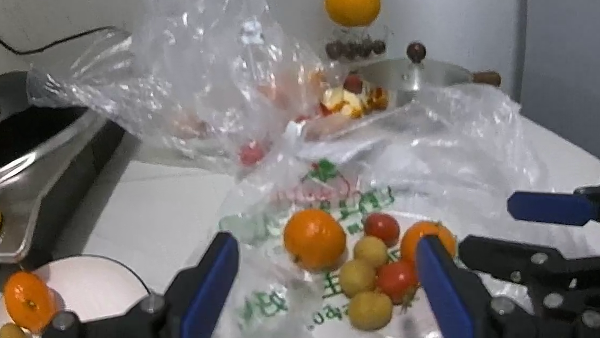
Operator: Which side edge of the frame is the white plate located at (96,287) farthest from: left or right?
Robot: Right
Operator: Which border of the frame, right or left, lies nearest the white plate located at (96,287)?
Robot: Left
